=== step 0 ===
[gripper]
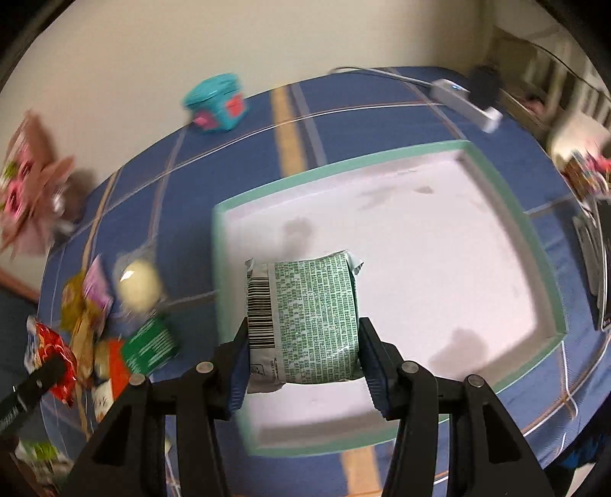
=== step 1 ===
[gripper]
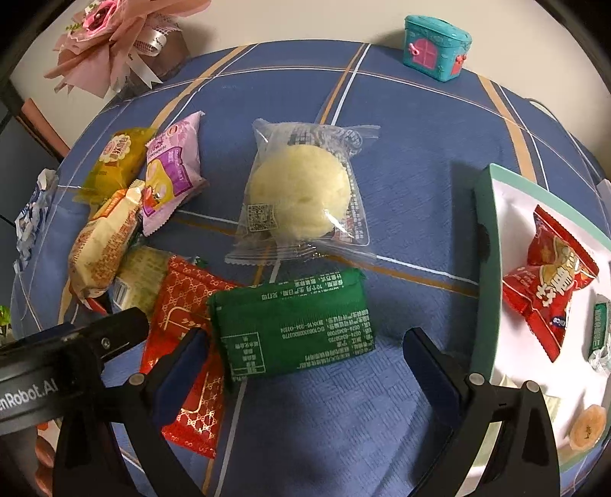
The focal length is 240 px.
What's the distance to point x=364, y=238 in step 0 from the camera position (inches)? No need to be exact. 8
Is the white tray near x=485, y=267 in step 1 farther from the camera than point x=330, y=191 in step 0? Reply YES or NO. NO
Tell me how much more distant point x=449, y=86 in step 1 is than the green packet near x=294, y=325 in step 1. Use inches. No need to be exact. 4
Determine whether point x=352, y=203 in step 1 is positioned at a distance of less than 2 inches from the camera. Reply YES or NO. NO
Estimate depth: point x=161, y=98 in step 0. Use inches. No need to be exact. 12
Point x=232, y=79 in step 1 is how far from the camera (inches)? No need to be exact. 9
